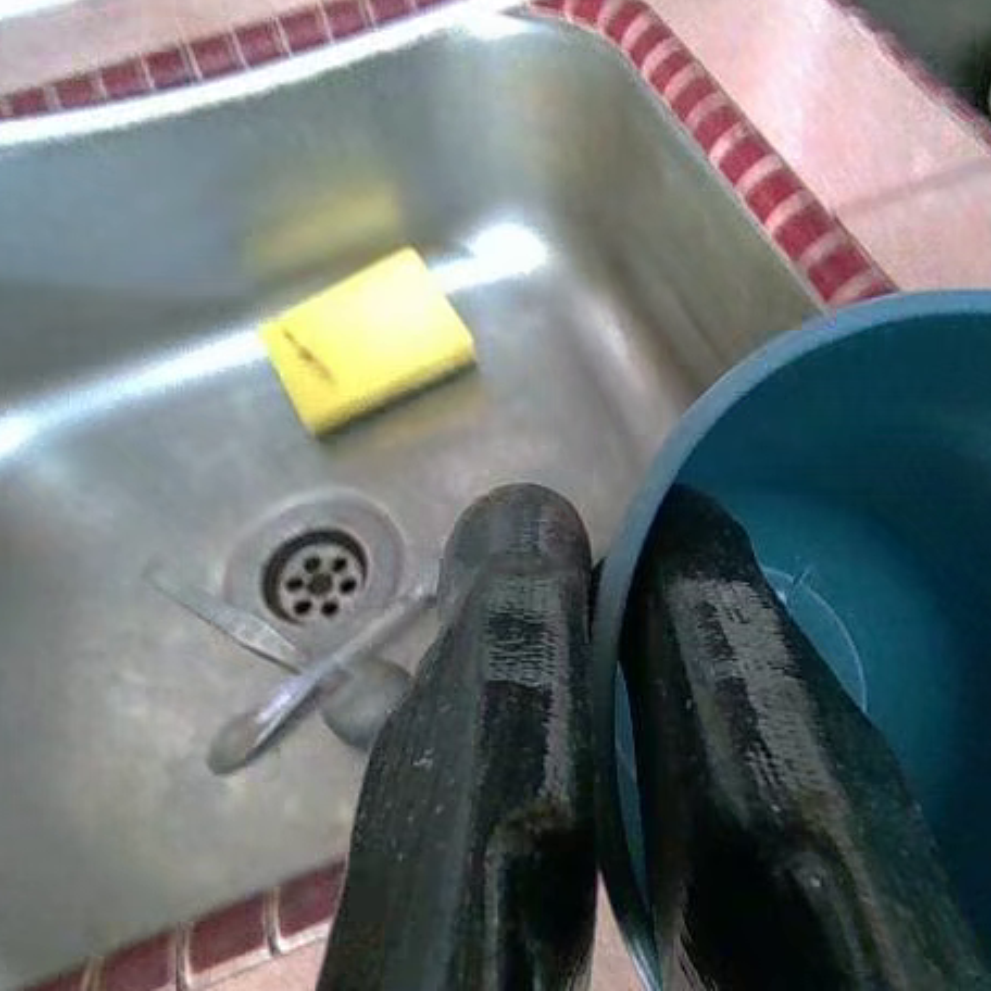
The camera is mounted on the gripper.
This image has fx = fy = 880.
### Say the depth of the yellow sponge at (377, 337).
Maybe 44.5 cm.

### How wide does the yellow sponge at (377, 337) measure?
Around 9.2 cm across.

